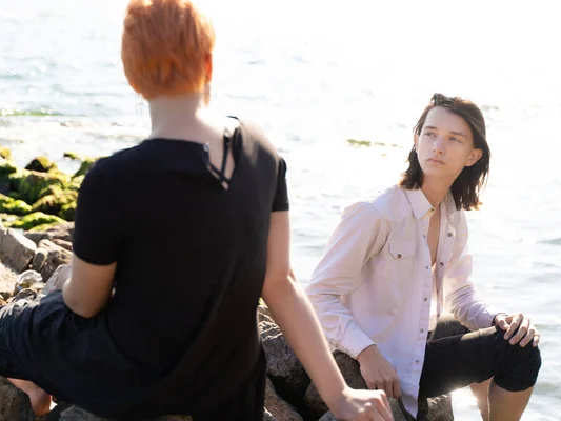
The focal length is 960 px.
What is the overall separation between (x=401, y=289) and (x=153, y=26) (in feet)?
6.38

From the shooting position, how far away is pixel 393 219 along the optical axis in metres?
4.04

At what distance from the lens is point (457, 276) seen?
4386mm

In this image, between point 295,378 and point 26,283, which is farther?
point 26,283

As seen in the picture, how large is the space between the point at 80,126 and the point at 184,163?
614 inches

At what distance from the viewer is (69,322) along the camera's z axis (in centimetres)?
279

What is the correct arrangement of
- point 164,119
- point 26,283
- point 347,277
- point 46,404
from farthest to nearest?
point 26,283, point 347,277, point 46,404, point 164,119

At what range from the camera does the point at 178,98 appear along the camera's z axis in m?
2.63

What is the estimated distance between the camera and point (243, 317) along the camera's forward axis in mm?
2853

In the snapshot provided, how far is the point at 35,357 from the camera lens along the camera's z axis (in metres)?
2.85

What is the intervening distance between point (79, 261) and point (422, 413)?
2.09m

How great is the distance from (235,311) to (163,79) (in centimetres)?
71

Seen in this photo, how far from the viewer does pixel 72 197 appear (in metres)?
11.1

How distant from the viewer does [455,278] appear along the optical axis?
439 cm

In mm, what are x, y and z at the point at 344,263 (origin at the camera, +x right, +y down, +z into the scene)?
(264, 219, 3944)

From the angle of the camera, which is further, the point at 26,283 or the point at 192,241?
the point at 26,283

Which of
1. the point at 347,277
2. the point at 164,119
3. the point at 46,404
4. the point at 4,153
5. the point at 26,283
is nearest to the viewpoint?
the point at 164,119

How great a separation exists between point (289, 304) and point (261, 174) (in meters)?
0.45

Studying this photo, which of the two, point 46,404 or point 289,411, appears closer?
point 46,404

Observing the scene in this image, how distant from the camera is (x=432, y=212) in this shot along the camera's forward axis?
4.15 m

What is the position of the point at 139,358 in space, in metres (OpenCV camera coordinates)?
(-0.40, 0.42, 2.73)

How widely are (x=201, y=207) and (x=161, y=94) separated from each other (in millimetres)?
331

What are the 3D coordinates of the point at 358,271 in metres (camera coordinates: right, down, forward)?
(0.32, 0.25, 3.99)
